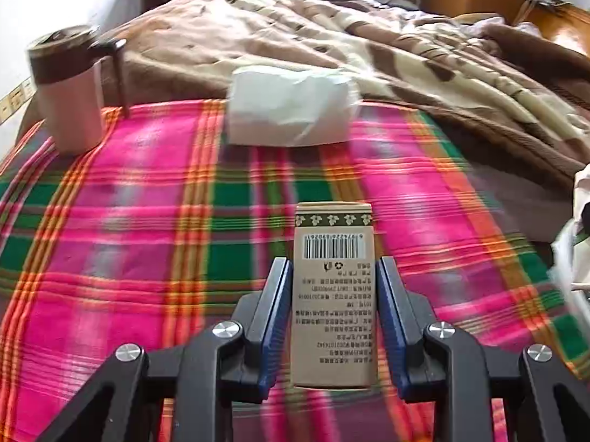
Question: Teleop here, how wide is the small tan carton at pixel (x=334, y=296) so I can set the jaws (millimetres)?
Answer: 26 millimetres, roughly.

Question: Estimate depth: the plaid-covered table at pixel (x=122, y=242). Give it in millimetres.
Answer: 225 millimetres, roughly.

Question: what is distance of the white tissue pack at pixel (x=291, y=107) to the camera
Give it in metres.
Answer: Close to 0.332 metres.

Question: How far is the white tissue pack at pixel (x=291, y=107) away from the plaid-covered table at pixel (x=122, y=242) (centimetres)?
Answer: 20.8 centimetres

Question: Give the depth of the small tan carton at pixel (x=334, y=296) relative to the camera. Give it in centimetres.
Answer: Depth: 9.6 centimetres.

